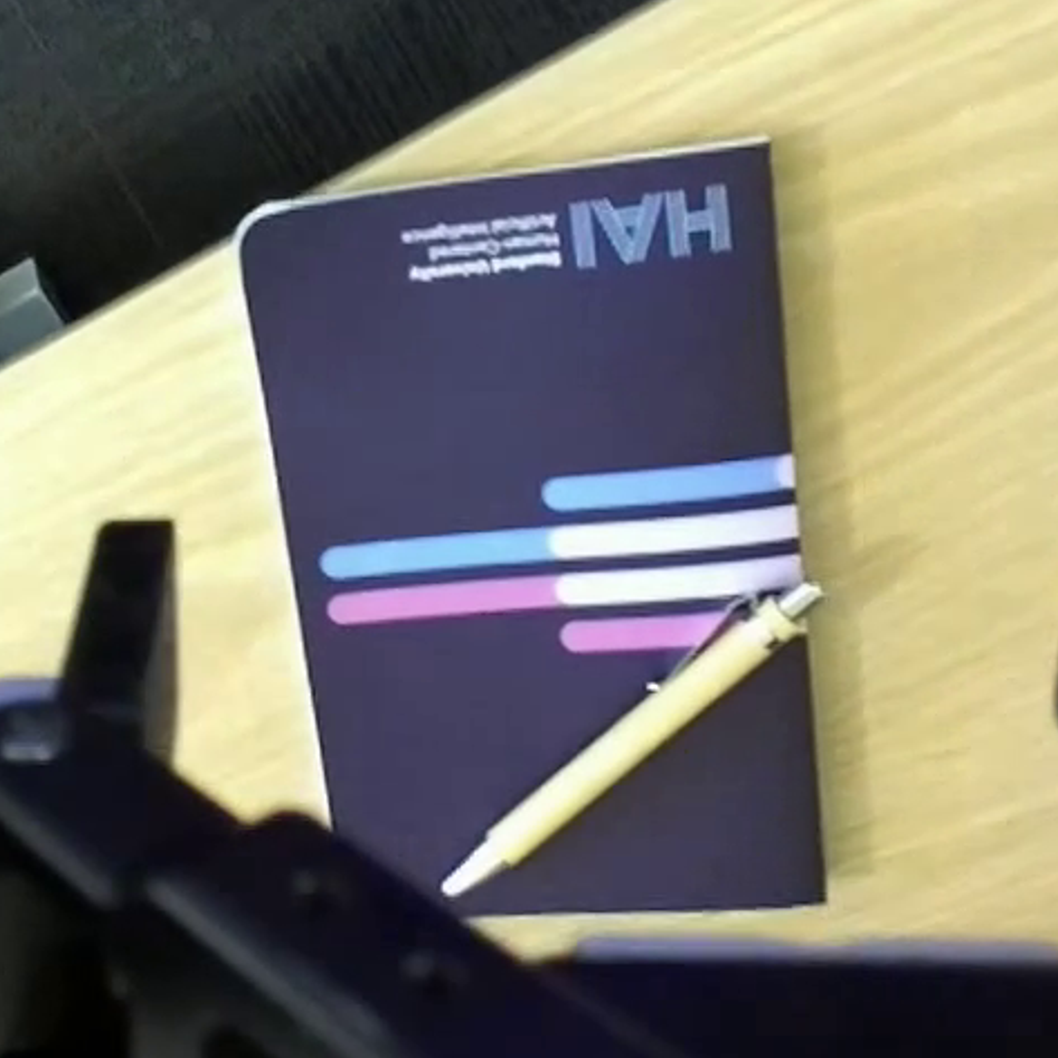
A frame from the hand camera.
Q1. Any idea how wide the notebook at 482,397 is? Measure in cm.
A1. 13.5cm.

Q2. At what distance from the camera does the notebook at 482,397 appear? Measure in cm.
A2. 43.0cm.

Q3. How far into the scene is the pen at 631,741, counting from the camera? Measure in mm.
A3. 447mm.

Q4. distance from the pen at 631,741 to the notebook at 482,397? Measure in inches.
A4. 4.1in.

